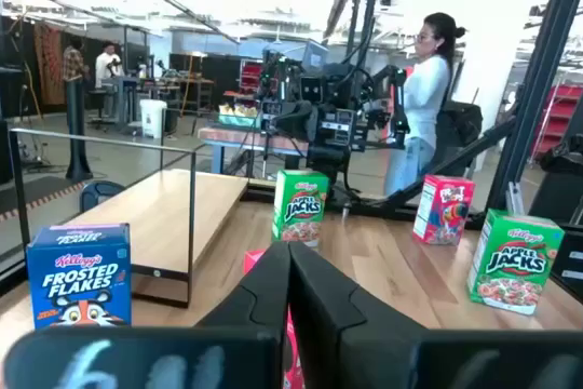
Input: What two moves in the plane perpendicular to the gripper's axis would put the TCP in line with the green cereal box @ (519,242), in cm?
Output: It's 31.0 cm to the right and 14.3 cm down.
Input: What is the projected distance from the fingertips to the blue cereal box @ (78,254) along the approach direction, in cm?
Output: Close to 13.8 cm.
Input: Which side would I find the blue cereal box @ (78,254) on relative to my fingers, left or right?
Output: That's left.
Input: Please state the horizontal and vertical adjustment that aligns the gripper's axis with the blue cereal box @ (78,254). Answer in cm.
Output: To center the blue cereal box @ (78,254) on the tool axis, the gripper moves 14.9 cm to the left and 7.6 cm down.
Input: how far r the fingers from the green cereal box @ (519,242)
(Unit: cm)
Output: Roughly 44.6 cm.
